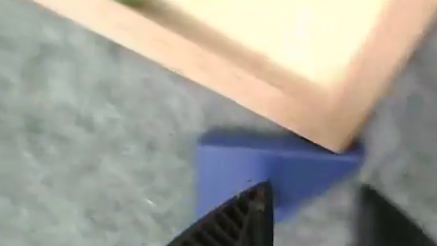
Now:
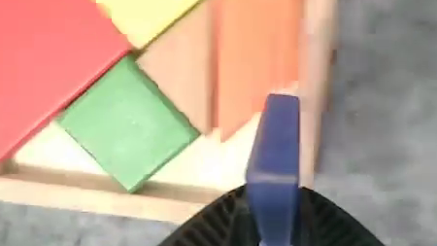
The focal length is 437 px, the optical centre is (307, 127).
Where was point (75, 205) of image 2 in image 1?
out of view
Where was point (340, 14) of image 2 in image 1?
out of view
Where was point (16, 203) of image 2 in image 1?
out of view
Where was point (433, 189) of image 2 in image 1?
out of view
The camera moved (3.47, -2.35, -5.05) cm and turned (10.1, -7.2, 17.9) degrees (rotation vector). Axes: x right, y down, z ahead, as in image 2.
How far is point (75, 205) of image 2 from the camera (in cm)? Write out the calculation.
Same point in image 1: out of view, so can't triangulate
Estimated depth ≈ 16.1 cm
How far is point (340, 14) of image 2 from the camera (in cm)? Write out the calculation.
Same point in image 1: out of view, so can't triangulate
Estimated depth ≈ 14.8 cm
